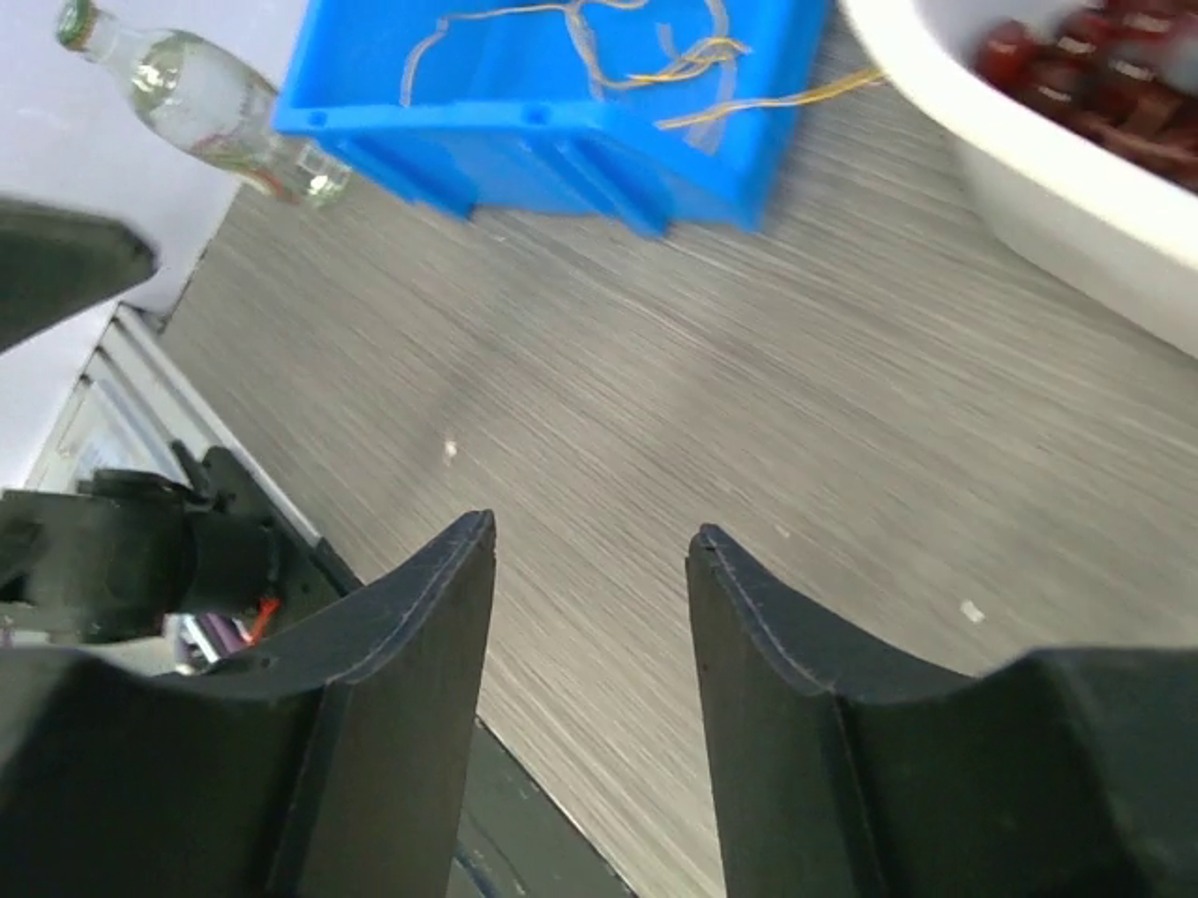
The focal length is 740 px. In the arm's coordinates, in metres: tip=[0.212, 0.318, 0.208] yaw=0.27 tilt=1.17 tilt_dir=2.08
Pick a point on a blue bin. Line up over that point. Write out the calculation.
Blue bin: pixel (500, 126)
Spot straight below the gripper: (816, 581)
Gap right in the picture: about -0.084 m
Gap up in the picture: about 0.174 m
Picture right, in the arm's axes = (cos(yaw), sin(yaw)) = (cos(0.27), sin(0.27)) = (0.964, 0.267)
Picture up, in the arm's axes = (-sin(yaw), cos(yaw)) = (-0.267, 0.964)
Move = gap right * picture right + gap up * picture up = -0.084 * (0.964, 0.267) + 0.174 * (-0.267, 0.964) = (-0.127, 0.145) m
New position = tip + move = (0.212, 0.318) + (-0.127, 0.145) = (0.085, 0.463) m
Length of the move = sqrt((-0.127)^2 + 0.145^2) = 0.193 m
Lined up to begin with (within 0.02 m)? 0.193 >= 0.02, so no
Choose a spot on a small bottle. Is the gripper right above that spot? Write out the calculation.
Small bottle: pixel (189, 88)
Spot straight below the gripper: (816, 581)
Gap right in the picture: about -0.299 m
Gap up in the picture: about 0.272 m
Picture right, in the arm's axes = (cos(yaw), sin(yaw)) = (cos(0.27), sin(0.27)) = (0.964, 0.267)
Picture up, in the arm's axes = (-sin(yaw), cos(yaw)) = (-0.267, 0.964)
Move = gap right * picture right + gap up * picture up = -0.299 * (0.964, 0.267) + 0.272 * (-0.267, 0.964) = (-0.361, 0.182) m
New position = tip + move = (0.212, 0.318) + (-0.361, 0.182) = (-0.149, 0.500) m
Length of the move = sqrt((-0.361)^2 + 0.182^2) = 0.404 m
Lined up (within 0.02 m)? 0.404 >= 0.02, so no
